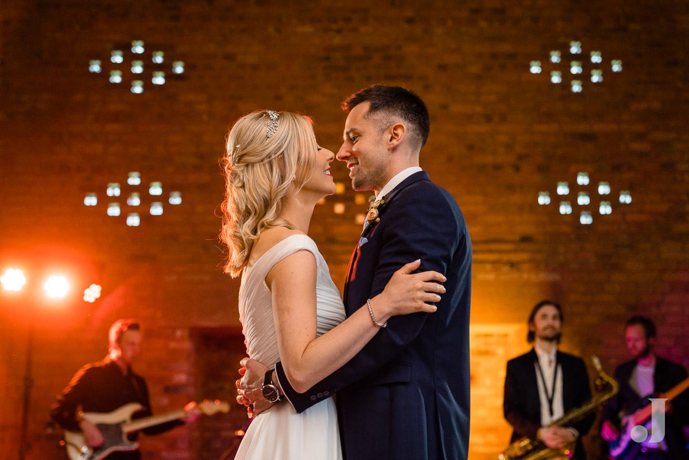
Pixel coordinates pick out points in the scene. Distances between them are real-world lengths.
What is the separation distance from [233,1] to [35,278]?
302cm

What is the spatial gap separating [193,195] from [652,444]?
4.22m

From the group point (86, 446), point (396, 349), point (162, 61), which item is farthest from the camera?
point (162, 61)

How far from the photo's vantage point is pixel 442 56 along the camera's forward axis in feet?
21.1

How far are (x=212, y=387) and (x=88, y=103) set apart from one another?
2762 millimetres

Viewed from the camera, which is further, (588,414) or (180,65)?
(180,65)

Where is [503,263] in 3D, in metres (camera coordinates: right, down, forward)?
(1.37, 0.28, 6.12)

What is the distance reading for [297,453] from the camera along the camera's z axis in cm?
210

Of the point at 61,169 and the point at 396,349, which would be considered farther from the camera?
the point at 61,169

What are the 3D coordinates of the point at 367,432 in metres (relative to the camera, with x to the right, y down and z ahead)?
(0.07, 0.57, 2.00)

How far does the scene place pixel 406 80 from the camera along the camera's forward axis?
251 inches

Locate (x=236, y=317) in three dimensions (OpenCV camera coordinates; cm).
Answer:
(-92, 74, 601)

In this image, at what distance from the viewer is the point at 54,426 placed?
5758 millimetres

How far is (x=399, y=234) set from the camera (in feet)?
6.64

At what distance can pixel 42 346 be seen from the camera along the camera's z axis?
19.6 ft

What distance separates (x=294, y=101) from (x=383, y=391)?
4682 mm

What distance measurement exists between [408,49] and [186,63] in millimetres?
2019

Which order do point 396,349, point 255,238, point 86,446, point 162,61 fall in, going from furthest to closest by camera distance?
point 162,61 → point 86,446 → point 255,238 → point 396,349

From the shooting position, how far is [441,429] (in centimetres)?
200

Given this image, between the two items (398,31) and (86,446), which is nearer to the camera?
(86,446)

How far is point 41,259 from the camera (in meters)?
6.12

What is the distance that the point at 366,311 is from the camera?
1.97 m

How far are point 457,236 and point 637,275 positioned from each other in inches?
179
